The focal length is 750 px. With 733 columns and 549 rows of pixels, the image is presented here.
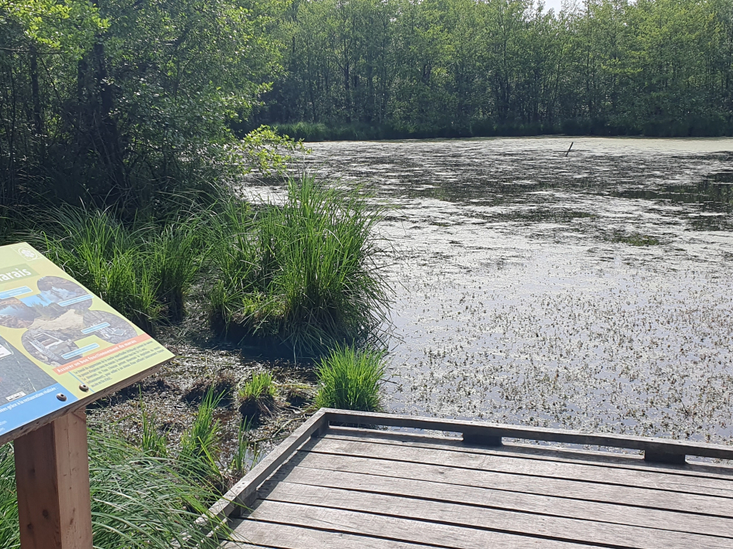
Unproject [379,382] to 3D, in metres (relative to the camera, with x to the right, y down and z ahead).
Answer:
(0.08, 0.66, 4.60)

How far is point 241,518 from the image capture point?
2.55 metres

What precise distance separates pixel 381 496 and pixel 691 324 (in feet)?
12.8

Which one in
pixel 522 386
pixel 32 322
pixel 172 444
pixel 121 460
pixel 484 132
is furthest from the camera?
pixel 484 132

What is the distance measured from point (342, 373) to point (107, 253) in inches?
92.5

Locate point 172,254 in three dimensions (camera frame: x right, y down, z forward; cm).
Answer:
(-146, -15, 566)

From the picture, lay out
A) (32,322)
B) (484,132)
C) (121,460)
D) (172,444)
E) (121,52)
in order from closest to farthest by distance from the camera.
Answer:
(32,322) < (121,460) < (172,444) < (121,52) < (484,132)

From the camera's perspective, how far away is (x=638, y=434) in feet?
12.6

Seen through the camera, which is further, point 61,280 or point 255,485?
point 255,485

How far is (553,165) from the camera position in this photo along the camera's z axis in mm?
18702

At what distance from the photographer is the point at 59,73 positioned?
289 inches

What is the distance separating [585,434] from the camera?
10.2ft

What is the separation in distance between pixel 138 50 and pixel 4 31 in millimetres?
1300

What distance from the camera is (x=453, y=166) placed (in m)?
19.0

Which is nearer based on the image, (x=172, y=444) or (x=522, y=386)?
(x=172, y=444)

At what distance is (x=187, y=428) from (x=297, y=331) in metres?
1.56

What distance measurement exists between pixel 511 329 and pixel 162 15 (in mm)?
4588

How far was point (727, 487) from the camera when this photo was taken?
2741 mm

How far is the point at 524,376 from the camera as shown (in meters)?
4.73

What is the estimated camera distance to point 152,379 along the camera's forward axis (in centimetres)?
462

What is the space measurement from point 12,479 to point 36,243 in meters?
3.79

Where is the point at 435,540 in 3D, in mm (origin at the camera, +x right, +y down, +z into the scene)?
(218, 843, 2376)

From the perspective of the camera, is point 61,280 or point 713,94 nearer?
point 61,280
